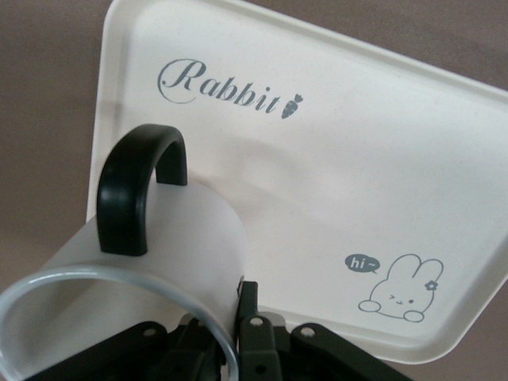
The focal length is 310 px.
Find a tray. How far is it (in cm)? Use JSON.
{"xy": [357, 156], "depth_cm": 20.3}
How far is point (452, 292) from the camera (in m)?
0.25
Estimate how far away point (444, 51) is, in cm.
18.1
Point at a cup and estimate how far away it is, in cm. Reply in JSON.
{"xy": [159, 254], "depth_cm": 11.1}
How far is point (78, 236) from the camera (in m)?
0.12
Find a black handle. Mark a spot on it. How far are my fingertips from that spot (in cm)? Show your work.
Where the fingertips would meet: pixel (237, 310), depth ~ 16.4 cm
Black handle: pixel (151, 146), depth ~ 11.1 cm
Ahead = object depth - fingertip depth = 11.1 - 16.4 = -5.3 cm
Right of the fingertips ~ -2.8 cm
Down from the fingertips ~ -7.9 cm
Total distance = sqrt(ahead**2 + right**2 + down**2) = sqrt((-5.3)**2 + (-2.8)**2 + (-7.9)**2) = 9.9 cm
